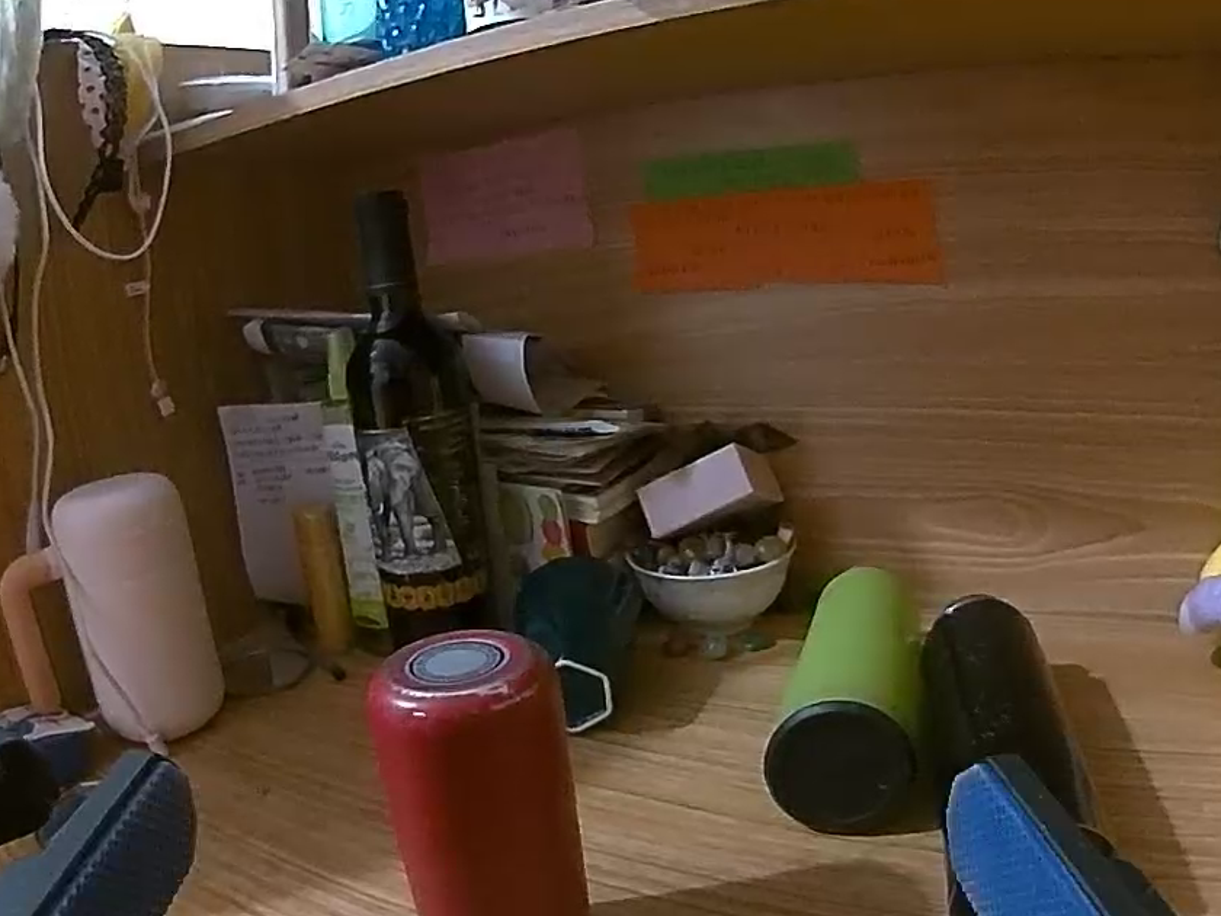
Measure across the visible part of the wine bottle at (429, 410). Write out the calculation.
Real size: about 7.1 cm
Edge pixels: (354, 423), (474, 403)
Size in the image = sqrt((474 - 354)^2 + (423 - 403)^2) = 122 px
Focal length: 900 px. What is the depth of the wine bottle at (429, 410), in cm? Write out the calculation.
Distance = focal length * real size / size in the image = 900 * 7.1 / 122 = 52.4 cm
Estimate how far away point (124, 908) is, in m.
0.086
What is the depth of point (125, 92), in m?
0.473
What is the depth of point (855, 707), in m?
0.339
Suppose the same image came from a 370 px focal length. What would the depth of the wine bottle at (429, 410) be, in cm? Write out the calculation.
Distance = focal length * real size / size in the image = 370 * 7.1 / 122 = 21.5 cm
